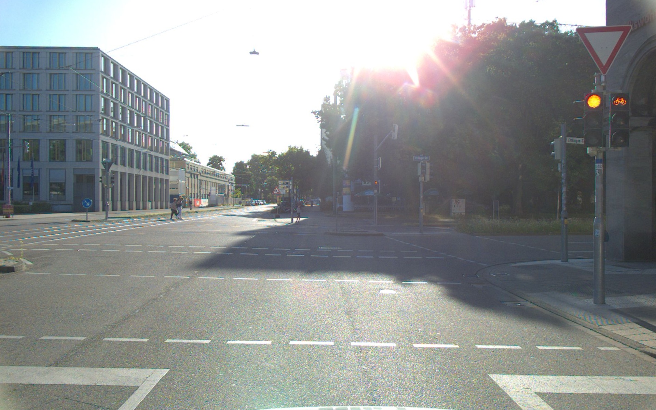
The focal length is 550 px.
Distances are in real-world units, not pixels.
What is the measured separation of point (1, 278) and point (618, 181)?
46.6 ft

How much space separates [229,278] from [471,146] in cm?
3428

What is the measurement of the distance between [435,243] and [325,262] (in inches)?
285

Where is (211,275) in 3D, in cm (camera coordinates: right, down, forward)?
(-262, 150, 1180)

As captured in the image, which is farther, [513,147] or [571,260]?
[513,147]

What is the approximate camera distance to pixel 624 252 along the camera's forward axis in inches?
543

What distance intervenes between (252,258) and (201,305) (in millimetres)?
6929

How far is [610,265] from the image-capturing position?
42.0 ft

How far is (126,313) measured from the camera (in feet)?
24.7

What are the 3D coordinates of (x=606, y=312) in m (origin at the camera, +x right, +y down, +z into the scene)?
(3.97, 1.54, 8.02)

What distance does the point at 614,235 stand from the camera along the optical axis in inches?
565

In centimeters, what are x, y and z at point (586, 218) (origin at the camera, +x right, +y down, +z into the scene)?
(1190, 74, 2589)

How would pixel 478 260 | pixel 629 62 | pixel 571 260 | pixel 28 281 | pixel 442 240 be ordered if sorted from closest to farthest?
pixel 28 281
pixel 629 62
pixel 571 260
pixel 478 260
pixel 442 240

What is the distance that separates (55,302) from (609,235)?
13.0 meters

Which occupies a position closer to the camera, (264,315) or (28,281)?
(264,315)

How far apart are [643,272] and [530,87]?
108 ft

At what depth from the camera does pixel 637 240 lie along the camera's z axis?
13.7 m

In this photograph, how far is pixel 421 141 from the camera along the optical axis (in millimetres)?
42873

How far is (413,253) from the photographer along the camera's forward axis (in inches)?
679

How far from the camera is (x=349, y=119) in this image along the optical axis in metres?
50.7

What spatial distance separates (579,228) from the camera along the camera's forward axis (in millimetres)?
24627

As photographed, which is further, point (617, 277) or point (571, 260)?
point (571, 260)

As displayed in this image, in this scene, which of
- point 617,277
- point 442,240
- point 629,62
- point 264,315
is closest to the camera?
point 264,315
